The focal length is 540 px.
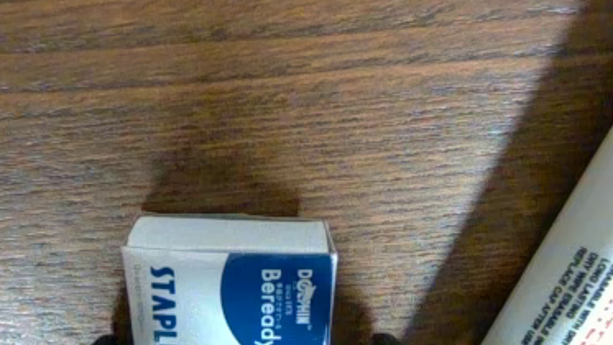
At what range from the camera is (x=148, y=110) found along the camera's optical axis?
0.268 feet

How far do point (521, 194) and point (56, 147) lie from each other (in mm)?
77

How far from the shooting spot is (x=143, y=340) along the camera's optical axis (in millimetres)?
76

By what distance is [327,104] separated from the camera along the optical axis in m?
0.085

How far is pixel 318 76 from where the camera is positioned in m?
0.083

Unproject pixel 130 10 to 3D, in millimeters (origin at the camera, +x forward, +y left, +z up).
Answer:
(77, 26, 24)

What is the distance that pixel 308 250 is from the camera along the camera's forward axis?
0.244 feet

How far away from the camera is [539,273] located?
0.089 m

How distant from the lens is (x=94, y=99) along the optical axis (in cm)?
8.0

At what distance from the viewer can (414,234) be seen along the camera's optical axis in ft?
0.308

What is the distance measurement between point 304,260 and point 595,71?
0.055 meters

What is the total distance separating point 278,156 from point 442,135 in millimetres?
27

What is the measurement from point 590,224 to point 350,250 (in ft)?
0.120

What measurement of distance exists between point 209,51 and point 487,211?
0.175 feet

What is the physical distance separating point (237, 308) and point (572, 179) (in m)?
0.060

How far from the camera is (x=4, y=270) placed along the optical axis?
8.8 cm

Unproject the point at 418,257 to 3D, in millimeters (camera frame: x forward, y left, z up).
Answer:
(95, -19, -15)

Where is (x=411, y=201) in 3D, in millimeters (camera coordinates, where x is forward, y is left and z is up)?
(92, -17, -5)
